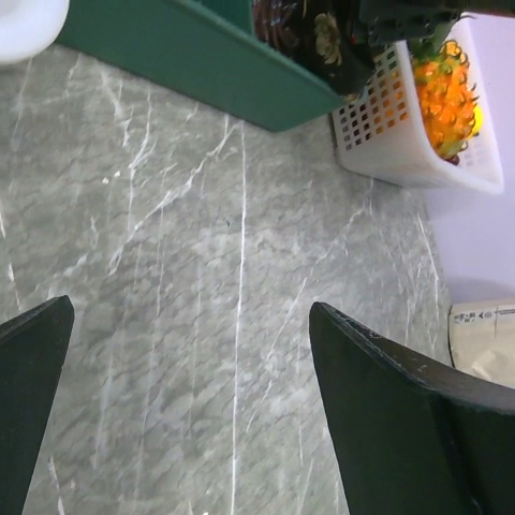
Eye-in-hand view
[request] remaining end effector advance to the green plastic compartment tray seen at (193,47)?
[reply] In the gripper's forward direction, the gap from the tips to the green plastic compartment tray seen at (193,47) measures 19.1 cm.
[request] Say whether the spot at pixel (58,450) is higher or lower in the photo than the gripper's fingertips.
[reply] The spot at pixel (58,450) is lower in the photo.
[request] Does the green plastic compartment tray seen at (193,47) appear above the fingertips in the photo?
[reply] Yes.
